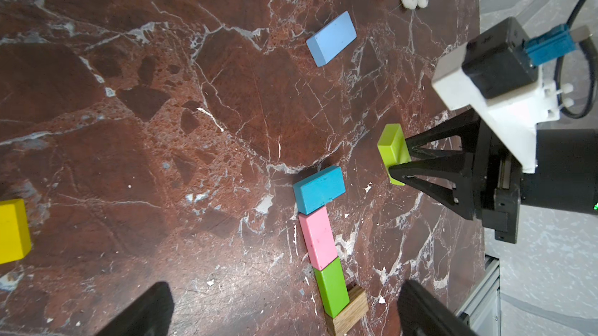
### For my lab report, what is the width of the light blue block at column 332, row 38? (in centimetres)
Approximately 3.0 centimetres

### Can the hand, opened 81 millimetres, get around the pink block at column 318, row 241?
Yes

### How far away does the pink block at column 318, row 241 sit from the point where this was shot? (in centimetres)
Approximately 25.7 centimetres

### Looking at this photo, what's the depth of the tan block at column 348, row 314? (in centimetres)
Approximately 28.8 centimetres

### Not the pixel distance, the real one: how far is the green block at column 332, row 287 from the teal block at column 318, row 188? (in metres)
Approximately 0.108 metres

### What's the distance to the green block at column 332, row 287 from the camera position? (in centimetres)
Approximately 27.1 centimetres

